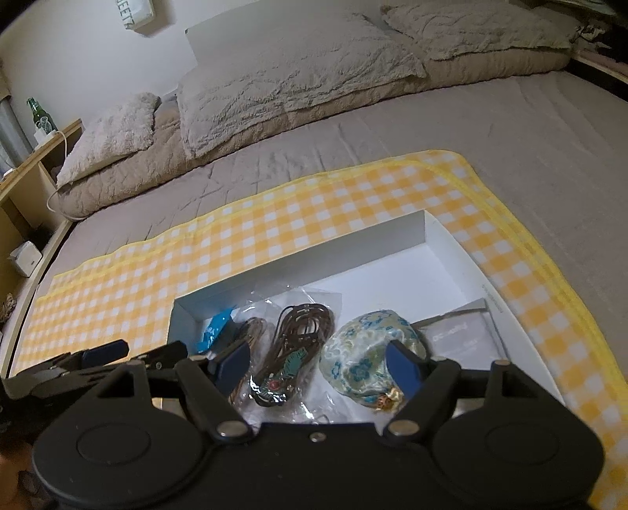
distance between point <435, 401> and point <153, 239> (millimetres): 594
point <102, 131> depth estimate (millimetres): 638
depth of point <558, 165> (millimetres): 361
